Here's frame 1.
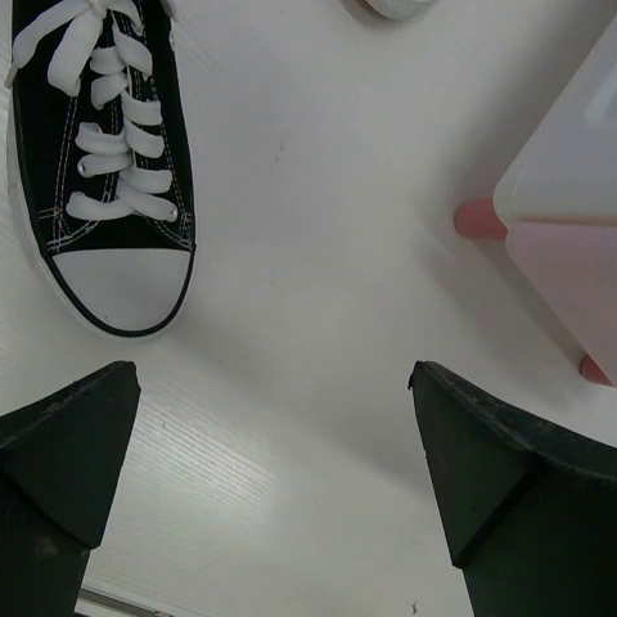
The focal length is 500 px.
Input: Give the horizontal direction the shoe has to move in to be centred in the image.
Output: Right
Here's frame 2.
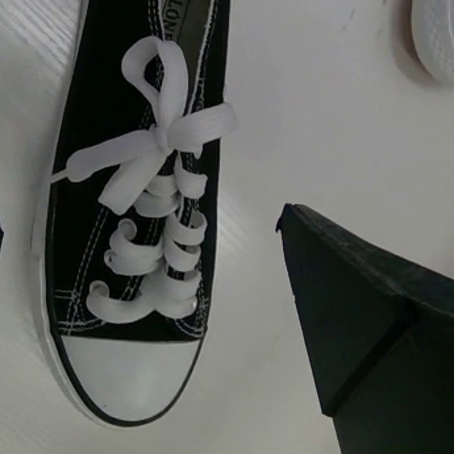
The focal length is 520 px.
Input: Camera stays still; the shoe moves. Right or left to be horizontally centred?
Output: Right
